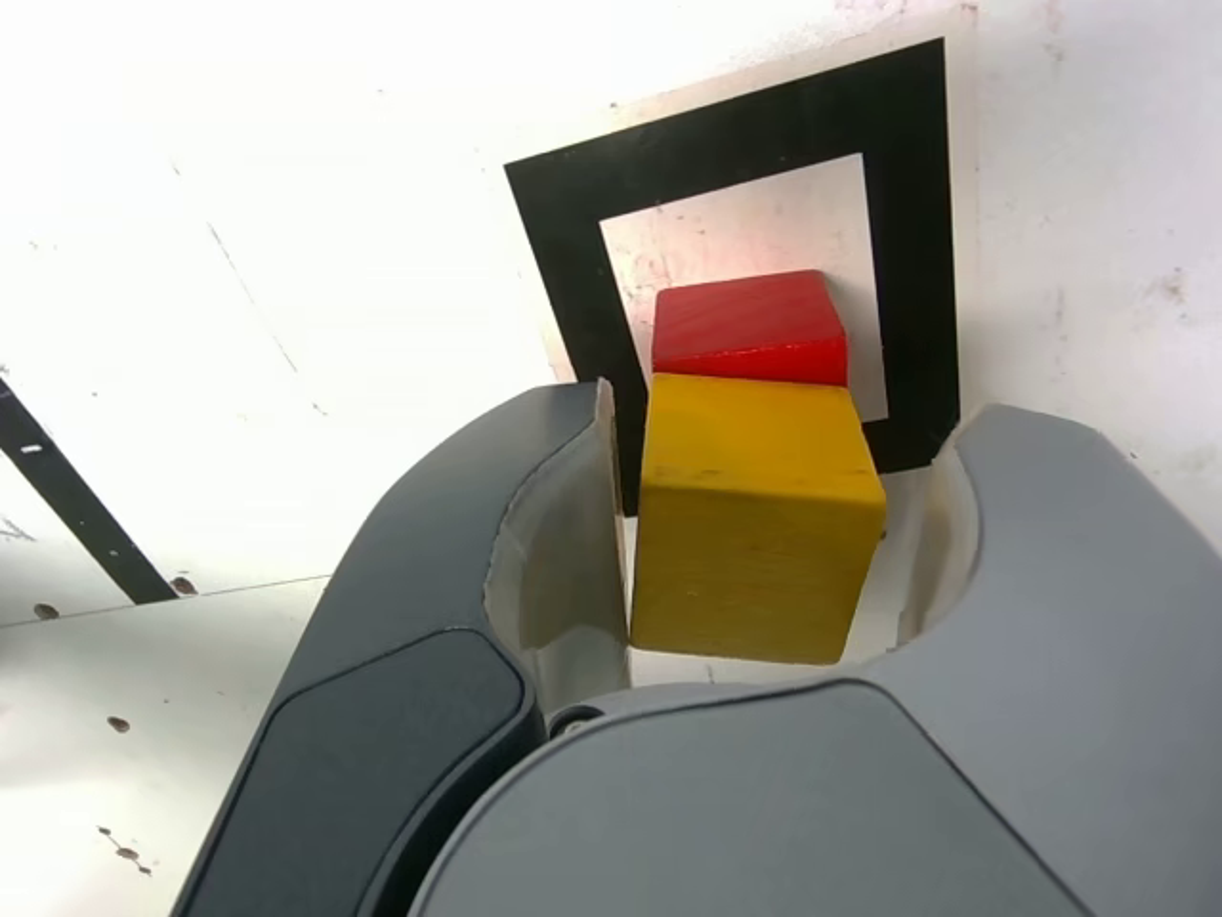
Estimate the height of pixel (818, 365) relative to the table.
Around 4.1 centimeters.
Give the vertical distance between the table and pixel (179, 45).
Around 0.0 centimeters.
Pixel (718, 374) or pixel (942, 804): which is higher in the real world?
Pixel (942, 804).
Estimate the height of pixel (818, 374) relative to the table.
Around 4.2 centimeters.
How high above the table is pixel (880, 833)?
Around 15.0 centimeters.
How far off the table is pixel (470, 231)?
Around 0.0 centimeters.
